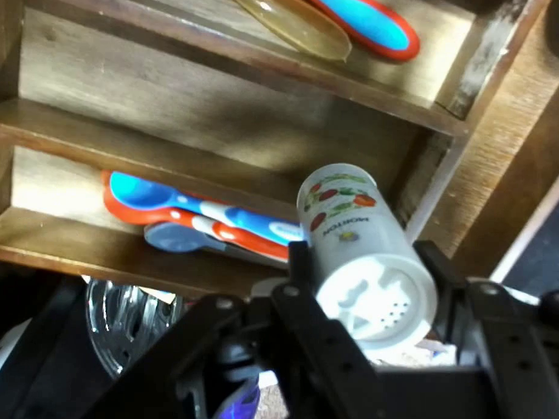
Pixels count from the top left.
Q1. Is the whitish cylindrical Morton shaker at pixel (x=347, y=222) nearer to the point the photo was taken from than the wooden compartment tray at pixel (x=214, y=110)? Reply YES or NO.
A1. YES

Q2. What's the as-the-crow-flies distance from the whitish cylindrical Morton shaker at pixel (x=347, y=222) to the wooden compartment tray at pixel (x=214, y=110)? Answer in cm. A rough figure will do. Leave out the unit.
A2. 13

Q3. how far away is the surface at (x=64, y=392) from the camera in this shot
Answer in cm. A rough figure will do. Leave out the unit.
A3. 70

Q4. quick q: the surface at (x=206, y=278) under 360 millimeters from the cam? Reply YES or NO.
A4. YES

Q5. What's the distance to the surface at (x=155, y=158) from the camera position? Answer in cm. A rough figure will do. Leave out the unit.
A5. 23

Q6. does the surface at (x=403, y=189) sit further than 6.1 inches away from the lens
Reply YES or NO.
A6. YES

